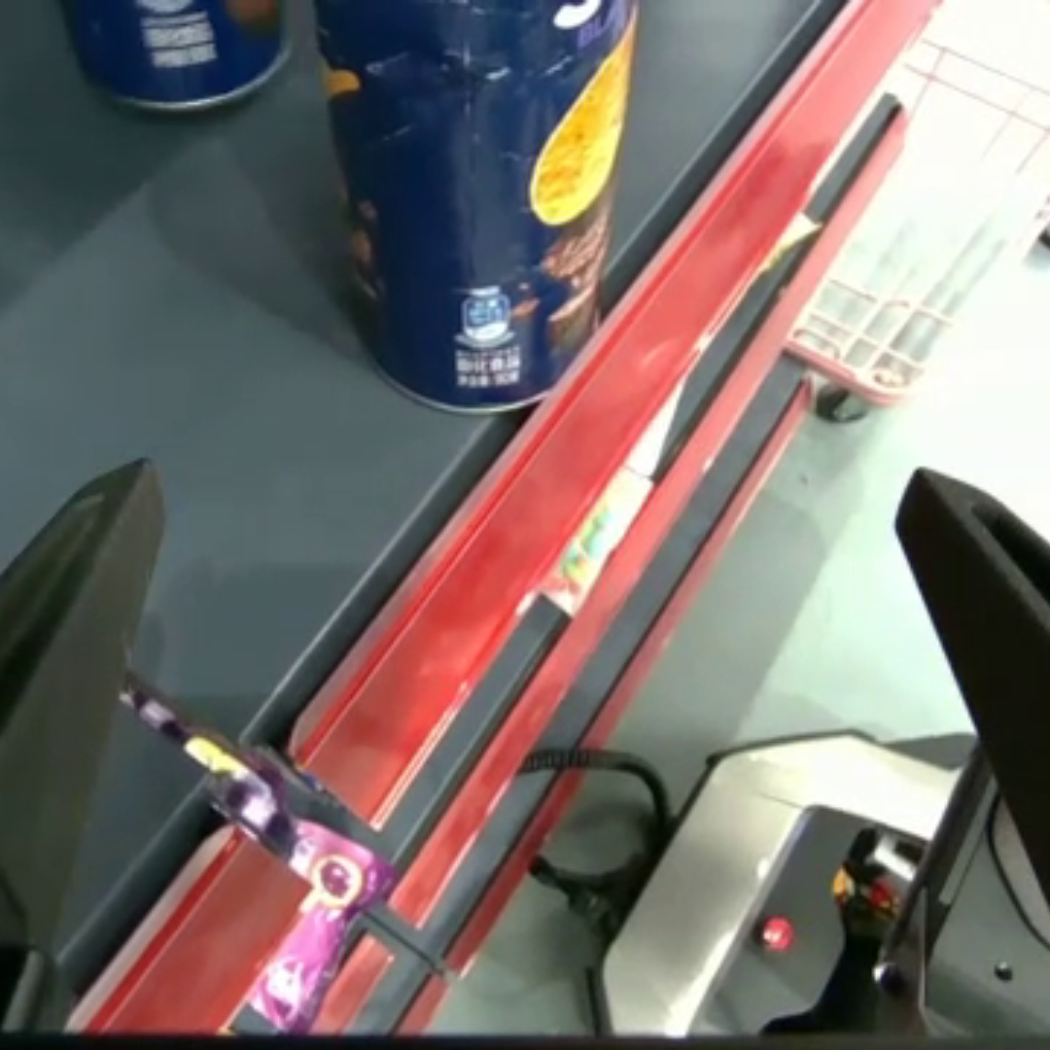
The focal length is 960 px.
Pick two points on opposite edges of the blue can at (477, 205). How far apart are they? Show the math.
True size ≈ 5.8 cm
Opposite edges: (348, 205), (608, 205)
Size in the image = 608 - 348 = 260 px
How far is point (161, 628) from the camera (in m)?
0.23
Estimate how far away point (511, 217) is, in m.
0.20
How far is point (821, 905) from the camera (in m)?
0.89
